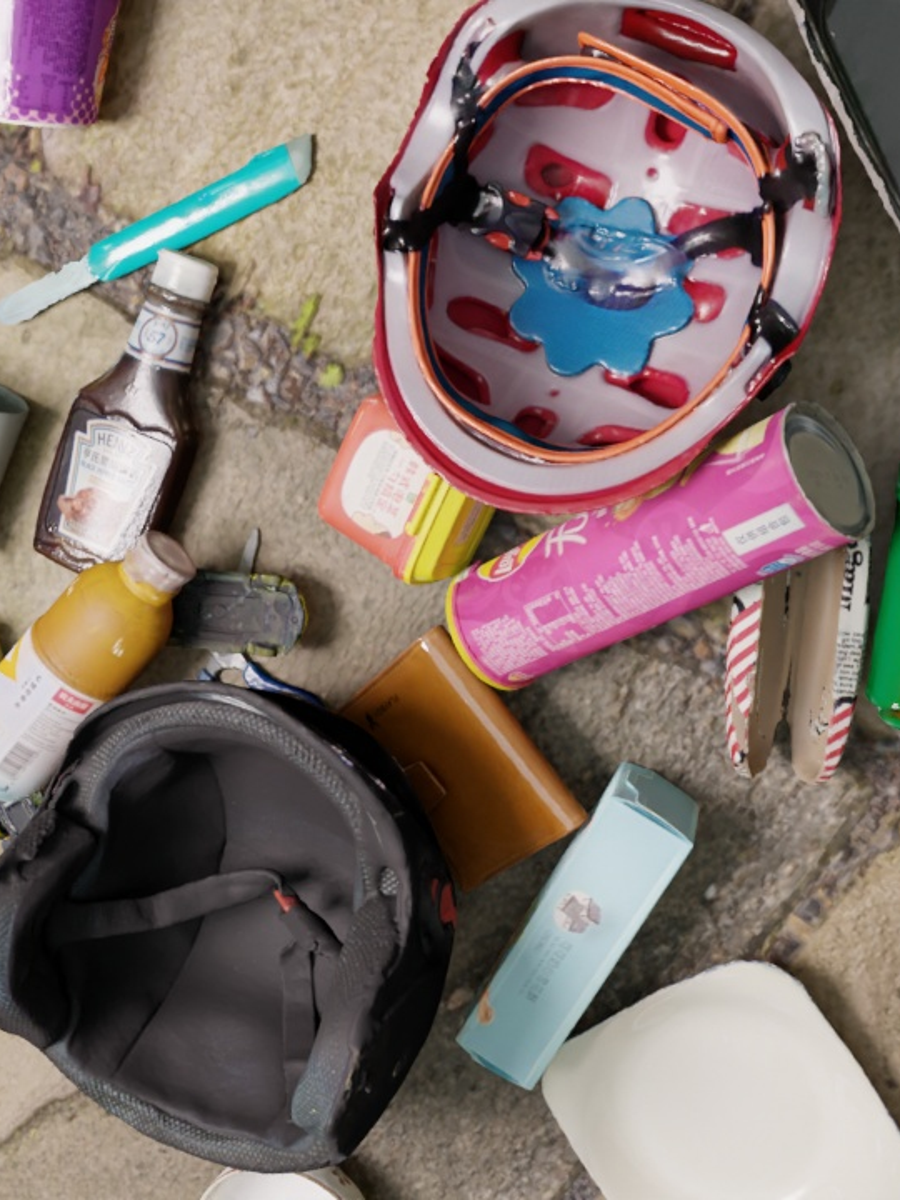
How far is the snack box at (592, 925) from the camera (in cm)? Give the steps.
Opposite edges: (674, 783), (489, 1071)
Real size across the view ≈ 18.8 cm
Size in pixels = √((674 - 489)² + (1071 - 783)²) = 342 px
Focal length ≈ 1530 px
Distance from the camera = focal length × real size / size in pixels = 1530 × 18.8 / 342 = 84.1 cm
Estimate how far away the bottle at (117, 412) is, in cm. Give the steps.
Opposite edges: (183, 252), (76, 572)
Real size across the view ≈ 19.8 cm
Size in pixels = √((183 - 76)² + (572 - 252)²) = 337 px
Distance from the camera = focal length × real size / size in pixels = 1530 × 19.8 / 337 = 89.9 cm
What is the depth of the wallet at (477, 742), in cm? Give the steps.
Opposite edges: (387, 666), (528, 857)
Real size across the view ≈ 13.3 cm
Size in pixels = √((528 - 387)² + (857 - 666)²) = 237 px
Distance from the camera = focal length × real size / size in pixels = 1530 × 13.3 / 237 = 85.9 cm
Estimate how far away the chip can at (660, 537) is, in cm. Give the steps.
Opposite edges: (450, 635), (860, 456)
Real size across the view ≈ 22.2 cm
Size in pixels = √((860 - 450)² + (635 - 456)²) = 447 px
Distance from the camera = focal length × real size / size in pixels = 1530 × 22.2 / 447 = 76.0 cm
